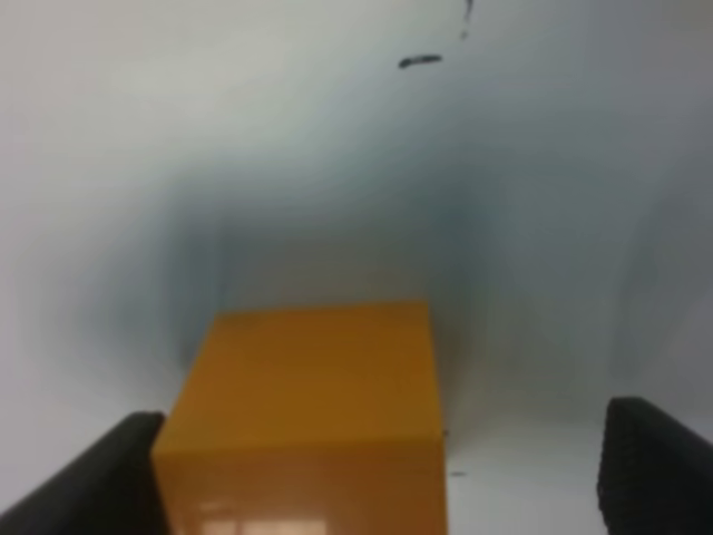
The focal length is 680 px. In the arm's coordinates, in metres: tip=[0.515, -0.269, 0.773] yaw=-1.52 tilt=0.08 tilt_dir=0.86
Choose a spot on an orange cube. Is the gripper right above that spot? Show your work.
Orange cube: pixel (305, 411)
Spot straight below the gripper: (372, 437)
Offset right in the image ≈ -0.009 m
Offset up in the image ≈ 0.016 m
Image right, in the arm's axes = (cos(yaw), sin(yaw)) = (cos(-1.52), sin(-1.52)) = (0.051, -0.999)
Image up, in the arm's axes = (-sin(yaw), cos(yaw)) = (0.999, 0.051)
Move = offset right × image right + offset up × image up = -0.009 × (0.051, -0.999) + 0.016 × (0.999, 0.051) = (0.016, 0.010) m
Target = tip + move = (0.515, -0.269) + (0.016, 0.010) = (0.531, -0.259) m
Distance to move = √(0.016² + 0.010²) = 0.019 m
Lined up (within 0.02 m)? 0.019 < 0.02, so yes
